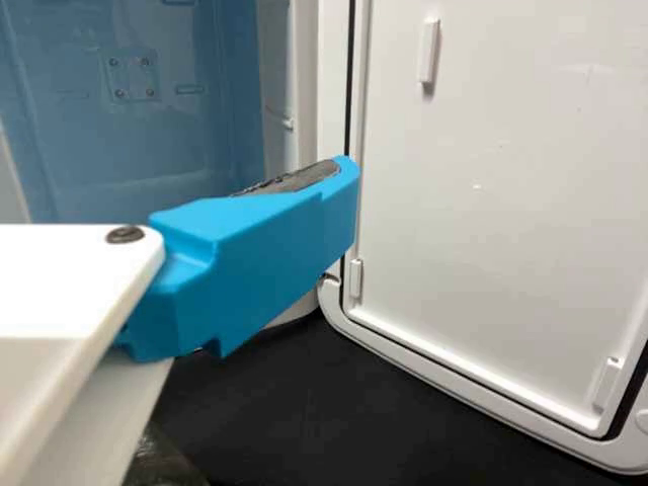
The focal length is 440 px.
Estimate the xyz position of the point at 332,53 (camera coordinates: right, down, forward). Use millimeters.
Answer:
(9, -133, 310)

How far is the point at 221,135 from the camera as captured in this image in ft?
1.671

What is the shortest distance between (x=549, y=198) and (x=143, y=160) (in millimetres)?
414

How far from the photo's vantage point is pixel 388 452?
0.305 metres

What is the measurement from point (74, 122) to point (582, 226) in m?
0.456

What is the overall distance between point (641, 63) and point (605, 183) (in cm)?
5.8

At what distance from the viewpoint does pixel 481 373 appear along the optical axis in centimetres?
31.8

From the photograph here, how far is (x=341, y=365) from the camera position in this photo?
37.7 cm

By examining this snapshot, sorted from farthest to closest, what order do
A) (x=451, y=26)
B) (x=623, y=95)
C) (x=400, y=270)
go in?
1. (x=400, y=270)
2. (x=451, y=26)
3. (x=623, y=95)

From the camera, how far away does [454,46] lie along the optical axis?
0.259 m

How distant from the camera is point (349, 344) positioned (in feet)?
1.305

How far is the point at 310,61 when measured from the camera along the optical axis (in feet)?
1.054

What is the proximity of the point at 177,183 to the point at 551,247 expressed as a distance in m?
0.407

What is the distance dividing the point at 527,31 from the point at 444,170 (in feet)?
0.288

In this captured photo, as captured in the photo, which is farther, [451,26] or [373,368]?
[373,368]

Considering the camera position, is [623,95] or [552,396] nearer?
[623,95]

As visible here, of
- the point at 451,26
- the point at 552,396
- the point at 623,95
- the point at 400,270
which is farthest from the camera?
the point at 400,270

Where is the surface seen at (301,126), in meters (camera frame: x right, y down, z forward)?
(-0.014, -0.091, 0.341)

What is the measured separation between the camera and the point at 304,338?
0.404 metres

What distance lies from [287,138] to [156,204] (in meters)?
0.235

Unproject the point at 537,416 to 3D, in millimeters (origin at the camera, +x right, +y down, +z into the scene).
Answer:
(146, 116, 299)

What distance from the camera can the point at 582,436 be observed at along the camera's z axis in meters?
0.283

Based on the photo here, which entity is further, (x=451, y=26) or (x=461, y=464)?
(x=461, y=464)
